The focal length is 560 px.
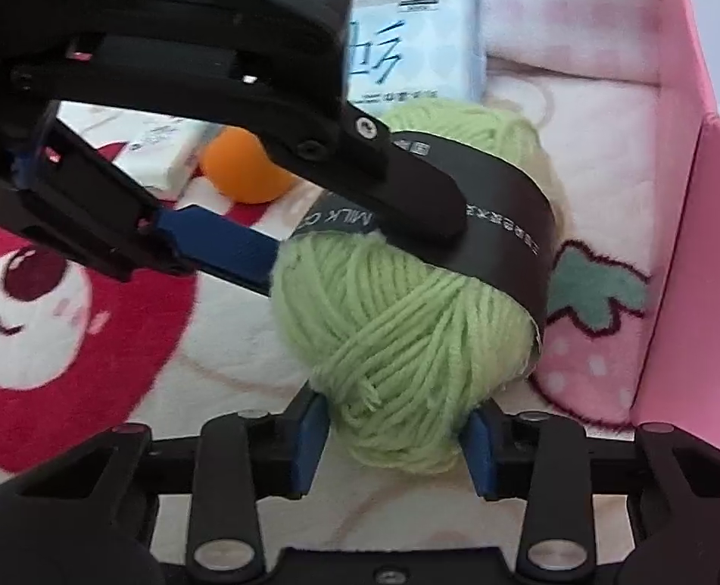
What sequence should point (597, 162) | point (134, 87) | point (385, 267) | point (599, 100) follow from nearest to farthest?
point (134, 87)
point (385, 267)
point (597, 162)
point (599, 100)

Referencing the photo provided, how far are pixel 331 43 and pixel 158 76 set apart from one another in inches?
1.20

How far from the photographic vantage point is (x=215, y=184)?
26.8 cm

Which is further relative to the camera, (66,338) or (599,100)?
(599,100)

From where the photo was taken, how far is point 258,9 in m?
0.074

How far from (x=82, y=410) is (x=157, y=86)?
16.1 cm

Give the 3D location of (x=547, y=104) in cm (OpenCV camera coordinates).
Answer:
(9.5, -9.5, 26.4)

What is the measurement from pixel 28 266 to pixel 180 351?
0.129 meters

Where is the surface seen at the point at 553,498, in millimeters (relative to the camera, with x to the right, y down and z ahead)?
(25, 28, 69)

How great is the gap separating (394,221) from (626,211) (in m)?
0.129

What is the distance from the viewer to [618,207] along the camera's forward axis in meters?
0.212

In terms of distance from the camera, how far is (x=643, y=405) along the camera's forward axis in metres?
0.140

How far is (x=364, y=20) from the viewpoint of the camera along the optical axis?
0.282 m

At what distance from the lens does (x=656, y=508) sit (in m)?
0.067

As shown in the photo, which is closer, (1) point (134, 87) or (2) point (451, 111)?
(1) point (134, 87)

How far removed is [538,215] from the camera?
0.152 metres

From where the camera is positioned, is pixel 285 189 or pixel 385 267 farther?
pixel 285 189

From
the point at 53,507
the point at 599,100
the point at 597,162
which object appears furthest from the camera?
the point at 599,100

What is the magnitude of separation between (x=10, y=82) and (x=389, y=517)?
144 mm

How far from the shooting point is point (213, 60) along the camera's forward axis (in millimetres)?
87

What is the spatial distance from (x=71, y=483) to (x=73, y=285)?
0.205 meters

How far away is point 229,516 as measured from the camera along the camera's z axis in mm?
66

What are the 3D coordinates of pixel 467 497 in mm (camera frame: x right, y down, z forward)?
(30, 59, 153)
